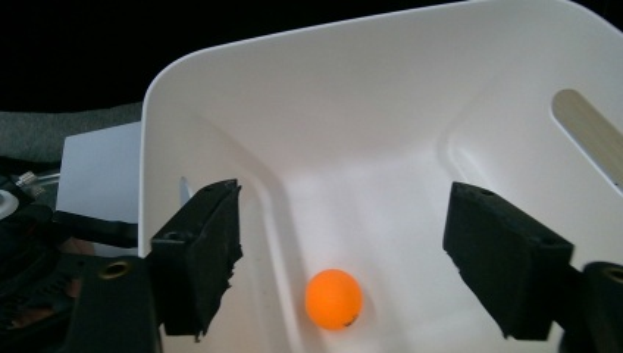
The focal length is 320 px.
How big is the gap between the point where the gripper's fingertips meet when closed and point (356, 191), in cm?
18.5

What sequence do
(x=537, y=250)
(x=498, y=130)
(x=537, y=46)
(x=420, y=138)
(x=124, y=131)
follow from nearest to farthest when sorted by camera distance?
(x=537, y=250)
(x=537, y=46)
(x=498, y=130)
(x=420, y=138)
(x=124, y=131)

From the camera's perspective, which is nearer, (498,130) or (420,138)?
(498,130)

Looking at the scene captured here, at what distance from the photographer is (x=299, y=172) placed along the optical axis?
29.1cm

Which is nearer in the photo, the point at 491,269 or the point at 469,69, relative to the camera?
the point at 491,269

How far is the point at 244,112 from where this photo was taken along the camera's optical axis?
0.712 feet

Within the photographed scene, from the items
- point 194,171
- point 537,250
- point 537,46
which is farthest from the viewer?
point 537,46

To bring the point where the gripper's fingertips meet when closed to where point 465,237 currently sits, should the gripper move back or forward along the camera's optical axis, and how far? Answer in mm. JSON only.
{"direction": "back", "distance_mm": 21}

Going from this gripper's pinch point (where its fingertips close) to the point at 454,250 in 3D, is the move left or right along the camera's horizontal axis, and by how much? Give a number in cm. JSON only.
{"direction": "right", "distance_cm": 3.5}

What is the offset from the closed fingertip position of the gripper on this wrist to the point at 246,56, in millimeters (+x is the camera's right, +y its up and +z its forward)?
(-46, 76, 72)

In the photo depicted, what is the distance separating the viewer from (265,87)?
0.676ft

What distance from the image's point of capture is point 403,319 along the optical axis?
238 millimetres

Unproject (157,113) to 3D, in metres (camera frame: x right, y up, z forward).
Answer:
(-0.078, 0.032, 0.162)

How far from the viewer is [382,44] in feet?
0.678

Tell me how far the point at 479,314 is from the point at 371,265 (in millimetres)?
86

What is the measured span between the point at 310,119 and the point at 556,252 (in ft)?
0.634

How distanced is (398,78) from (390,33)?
0.134ft

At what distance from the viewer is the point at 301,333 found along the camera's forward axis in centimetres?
23.5

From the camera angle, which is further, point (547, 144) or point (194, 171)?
point (547, 144)

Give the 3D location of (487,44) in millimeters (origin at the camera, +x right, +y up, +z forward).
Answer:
(126, 94, 227)

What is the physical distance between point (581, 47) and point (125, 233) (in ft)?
0.972

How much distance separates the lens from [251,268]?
0.848 feet

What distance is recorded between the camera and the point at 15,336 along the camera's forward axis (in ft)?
0.505

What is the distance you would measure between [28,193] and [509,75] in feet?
1.072

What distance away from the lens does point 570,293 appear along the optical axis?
0.221 ft

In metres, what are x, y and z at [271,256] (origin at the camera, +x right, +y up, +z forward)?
(-0.033, -0.067, 0.265)

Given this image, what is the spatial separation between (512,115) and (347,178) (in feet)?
0.472
